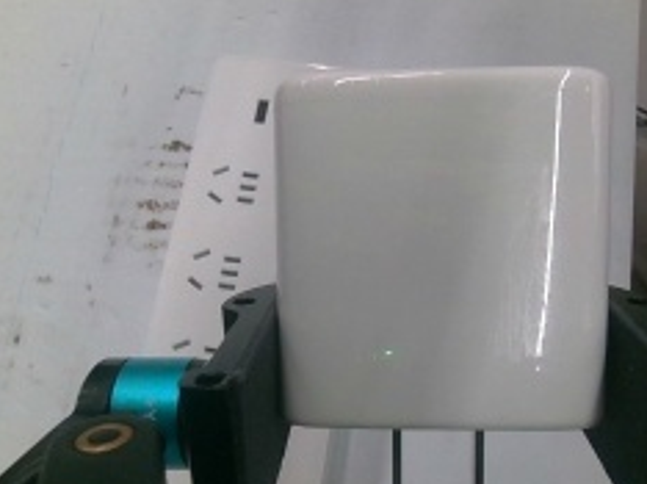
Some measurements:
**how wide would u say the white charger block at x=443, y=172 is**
5.1 cm

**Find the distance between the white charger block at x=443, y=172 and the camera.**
9.1 cm

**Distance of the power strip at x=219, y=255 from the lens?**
26.9 cm

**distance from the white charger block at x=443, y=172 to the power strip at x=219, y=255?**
19.7 cm

